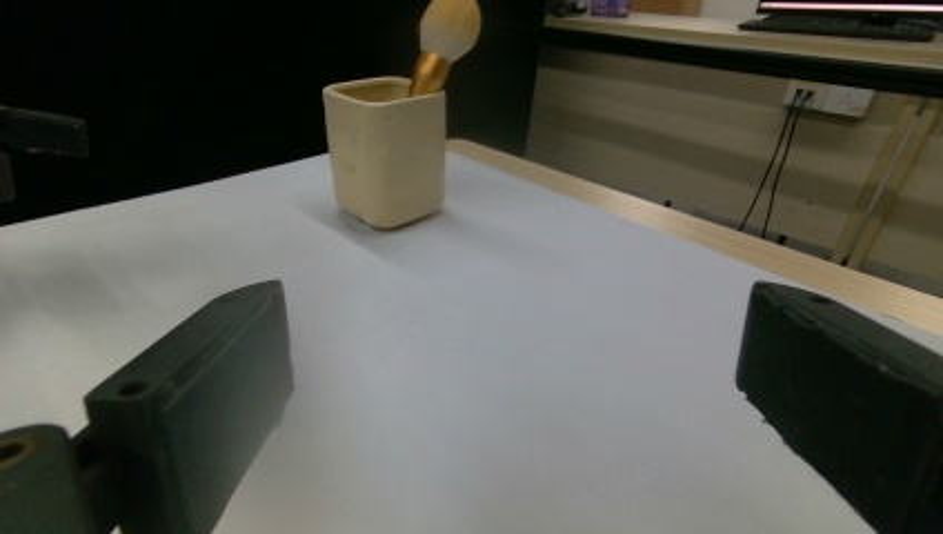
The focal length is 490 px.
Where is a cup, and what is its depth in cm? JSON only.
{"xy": [383, 125], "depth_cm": 36.0}
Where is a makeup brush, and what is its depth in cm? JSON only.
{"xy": [450, 25], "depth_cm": 36.1}
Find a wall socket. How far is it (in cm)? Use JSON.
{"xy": [844, 101], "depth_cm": 115.1}
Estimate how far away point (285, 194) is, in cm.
47.4
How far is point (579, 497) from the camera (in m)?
0.21
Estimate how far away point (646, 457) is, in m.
0.22
